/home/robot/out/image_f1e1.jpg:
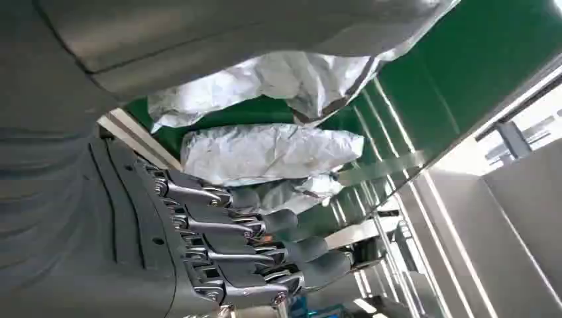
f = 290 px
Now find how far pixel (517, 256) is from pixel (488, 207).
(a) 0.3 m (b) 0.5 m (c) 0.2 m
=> b
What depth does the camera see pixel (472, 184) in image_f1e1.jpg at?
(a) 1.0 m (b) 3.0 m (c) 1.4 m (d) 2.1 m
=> b
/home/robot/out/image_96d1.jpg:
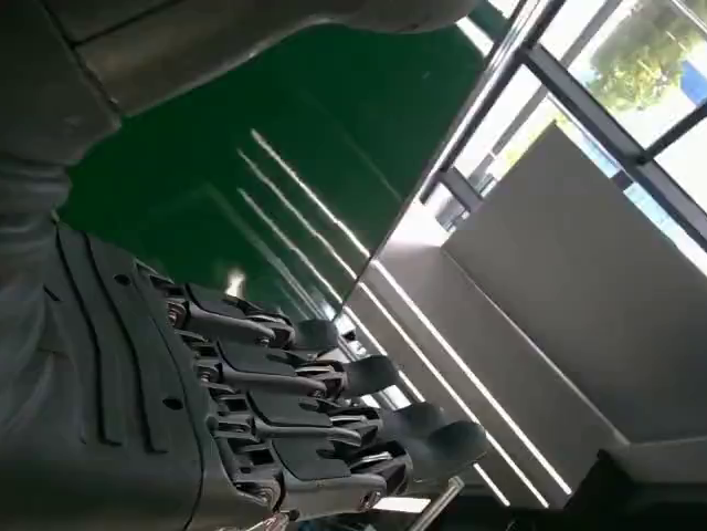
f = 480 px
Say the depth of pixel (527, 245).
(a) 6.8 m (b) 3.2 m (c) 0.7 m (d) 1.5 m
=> b
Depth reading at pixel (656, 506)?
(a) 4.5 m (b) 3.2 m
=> b
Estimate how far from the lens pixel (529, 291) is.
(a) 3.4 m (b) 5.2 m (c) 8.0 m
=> a
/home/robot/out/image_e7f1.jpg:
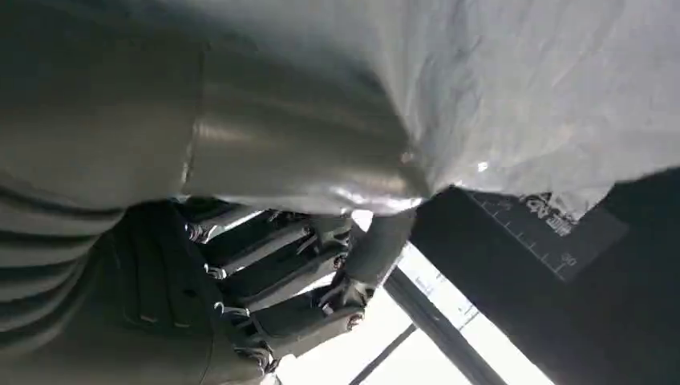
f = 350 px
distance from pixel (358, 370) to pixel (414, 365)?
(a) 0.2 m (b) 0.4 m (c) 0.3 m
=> b
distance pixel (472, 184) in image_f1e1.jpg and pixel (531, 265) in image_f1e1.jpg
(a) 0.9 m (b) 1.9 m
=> a
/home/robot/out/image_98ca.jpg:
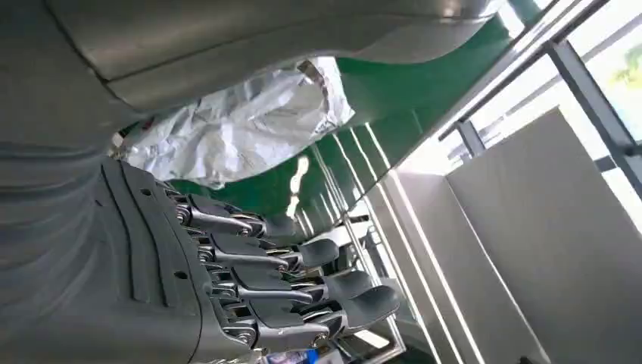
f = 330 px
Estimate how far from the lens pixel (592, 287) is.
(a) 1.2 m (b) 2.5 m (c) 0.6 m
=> b
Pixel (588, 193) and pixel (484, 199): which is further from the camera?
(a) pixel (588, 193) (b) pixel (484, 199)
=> b
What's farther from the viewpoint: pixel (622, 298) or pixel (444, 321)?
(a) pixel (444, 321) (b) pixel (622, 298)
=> a
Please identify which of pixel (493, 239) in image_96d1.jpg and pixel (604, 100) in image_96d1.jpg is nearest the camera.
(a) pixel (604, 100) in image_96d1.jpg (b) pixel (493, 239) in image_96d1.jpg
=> a
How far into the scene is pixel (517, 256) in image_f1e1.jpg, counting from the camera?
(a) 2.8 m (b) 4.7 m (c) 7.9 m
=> a
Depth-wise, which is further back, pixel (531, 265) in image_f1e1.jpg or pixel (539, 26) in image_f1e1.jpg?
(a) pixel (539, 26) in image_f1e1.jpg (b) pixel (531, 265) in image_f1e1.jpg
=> b
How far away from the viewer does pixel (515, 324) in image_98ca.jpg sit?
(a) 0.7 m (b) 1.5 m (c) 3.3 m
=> c
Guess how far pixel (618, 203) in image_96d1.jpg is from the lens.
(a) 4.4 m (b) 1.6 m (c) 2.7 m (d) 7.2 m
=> c
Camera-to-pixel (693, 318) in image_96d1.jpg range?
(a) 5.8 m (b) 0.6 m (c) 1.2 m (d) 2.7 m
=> d
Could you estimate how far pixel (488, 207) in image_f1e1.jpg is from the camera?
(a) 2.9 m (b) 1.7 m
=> a
